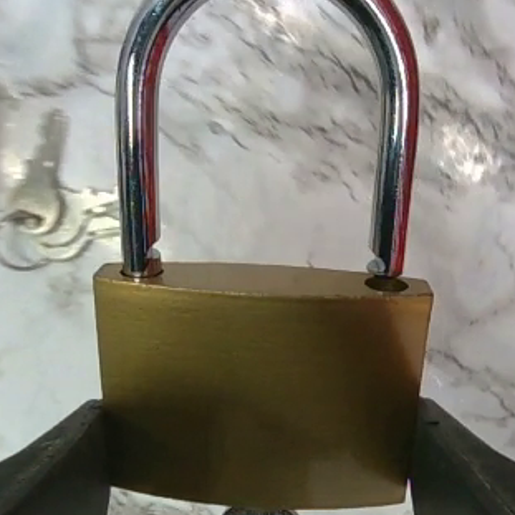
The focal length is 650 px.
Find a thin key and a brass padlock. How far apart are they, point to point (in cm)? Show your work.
Thin key: pixel (37, 196), depth ≈ 21.0 cm
Brass padlock: pixel (260, 383), depth ≈ 12.8 cm
Difference across the image ≈ 9.3 cm
Depth difference = 21.0 − 12.8 = 8.2 cm
Distance = √(difference across the image² + depth difference²) = √(9.3² + 8.2²) = 12.4 cm
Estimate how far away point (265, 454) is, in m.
0.134
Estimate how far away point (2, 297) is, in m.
0.222
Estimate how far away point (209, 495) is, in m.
0.138
